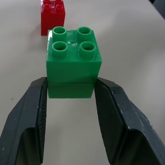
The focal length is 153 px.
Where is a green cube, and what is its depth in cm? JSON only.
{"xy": [72, 62], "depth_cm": 8.5}
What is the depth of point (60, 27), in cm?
10.0
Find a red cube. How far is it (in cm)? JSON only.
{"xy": [52, 13], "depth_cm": 20.1}
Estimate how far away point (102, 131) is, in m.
0.08
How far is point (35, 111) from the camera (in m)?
0.06
